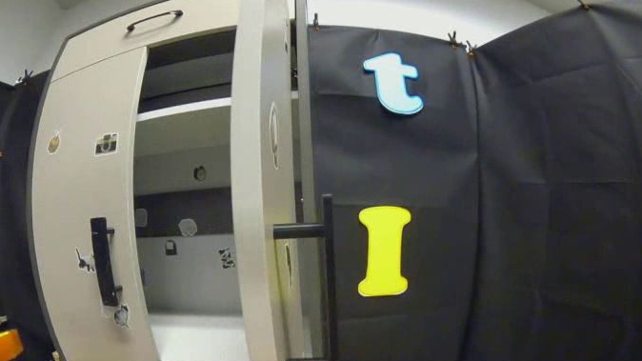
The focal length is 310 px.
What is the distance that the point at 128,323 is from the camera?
352 mm

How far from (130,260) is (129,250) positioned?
0.017 m

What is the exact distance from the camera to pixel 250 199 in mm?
123

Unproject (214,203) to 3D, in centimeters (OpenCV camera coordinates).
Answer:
(-23.4, 5.1, 64.5)

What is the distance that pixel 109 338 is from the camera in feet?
1.134

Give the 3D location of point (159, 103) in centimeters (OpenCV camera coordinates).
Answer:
(-35.3, -21.2, 59.8)

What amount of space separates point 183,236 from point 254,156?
0.586 meters

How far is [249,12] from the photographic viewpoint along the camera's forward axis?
0.131m

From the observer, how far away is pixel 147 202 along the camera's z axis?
2.006 feet

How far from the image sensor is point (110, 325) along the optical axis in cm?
34.7

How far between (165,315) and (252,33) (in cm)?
67.9

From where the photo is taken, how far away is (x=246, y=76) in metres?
0.127

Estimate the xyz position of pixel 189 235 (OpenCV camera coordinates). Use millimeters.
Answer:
(-294, 129, 622)

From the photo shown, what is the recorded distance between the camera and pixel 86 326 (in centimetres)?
33.9

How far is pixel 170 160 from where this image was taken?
62.7cm
